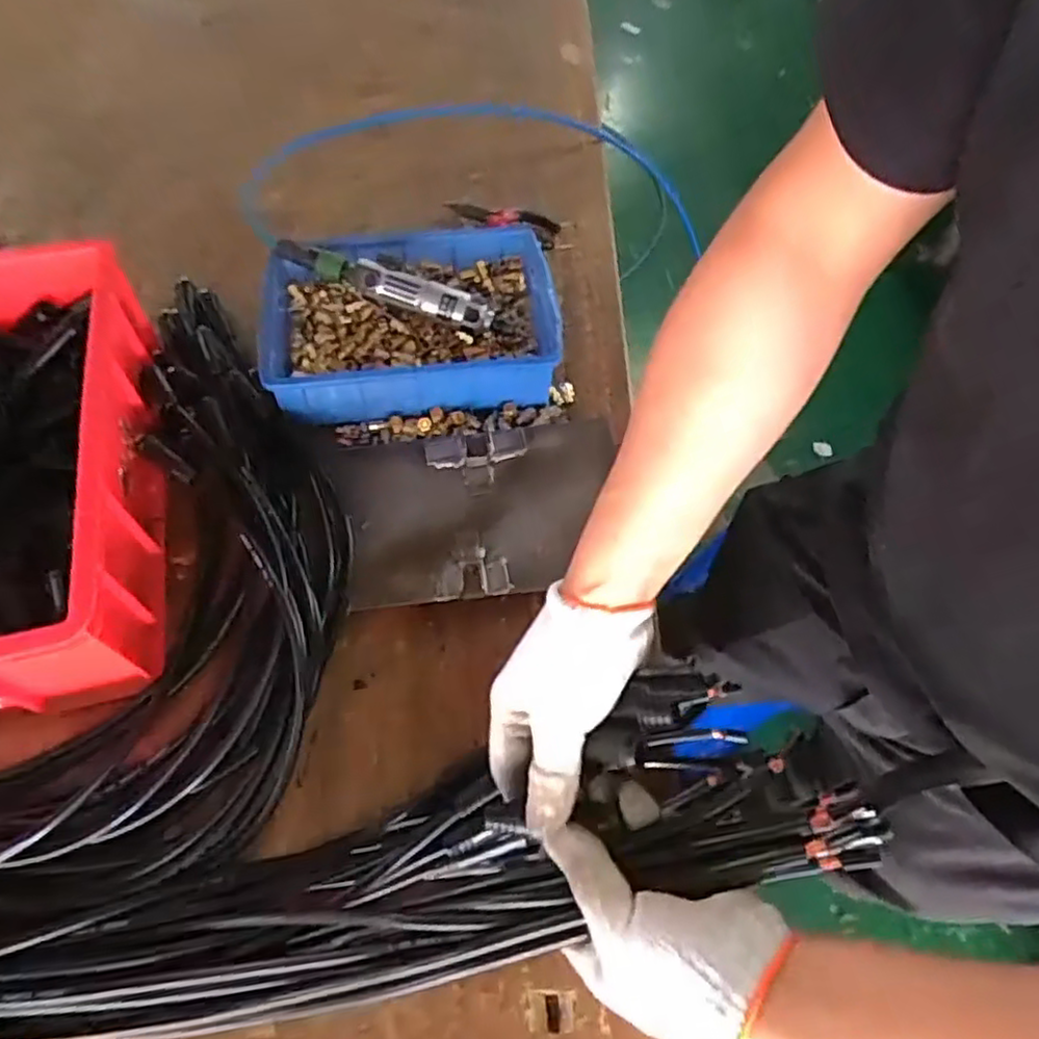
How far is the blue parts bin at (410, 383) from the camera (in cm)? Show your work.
Endpoints: (257, 338), (561, 311)
True size ≈ 32.6 cm
Size in pixels = sqrt((561 - 257)^2 + (338 - 311)^2) = 305 px
Focal length ≈ 710 px
Distance = focal length * true size / size in pixels = 710 * 32.6 / 305 = 75.9 cm
